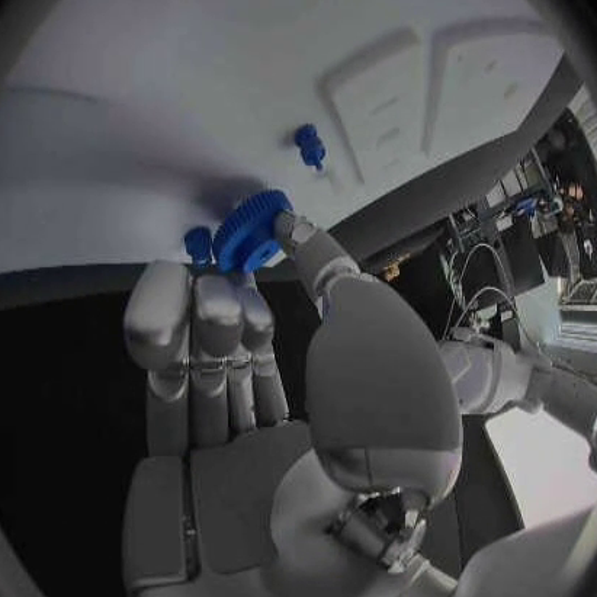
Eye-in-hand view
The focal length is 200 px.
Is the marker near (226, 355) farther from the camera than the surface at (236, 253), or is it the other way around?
No marker in view, so I can't say.
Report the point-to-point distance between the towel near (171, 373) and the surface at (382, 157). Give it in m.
I'd need a view that shows the towel, and this one doesn't.
